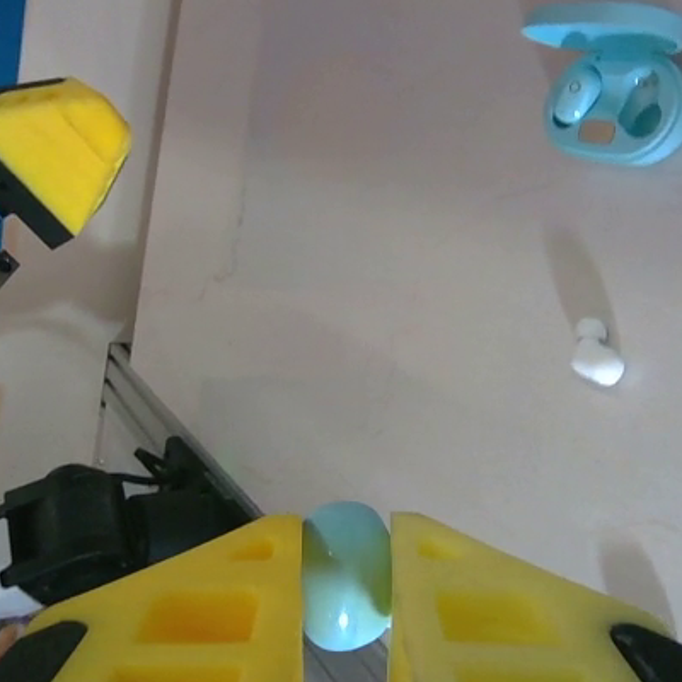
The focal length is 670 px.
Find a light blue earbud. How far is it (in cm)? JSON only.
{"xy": [346, 575], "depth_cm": 8.5}
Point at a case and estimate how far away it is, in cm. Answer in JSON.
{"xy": [619, 86], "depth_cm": 24.7}
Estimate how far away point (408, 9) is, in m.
0.37
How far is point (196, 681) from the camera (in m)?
0.06
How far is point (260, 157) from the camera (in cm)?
50.7
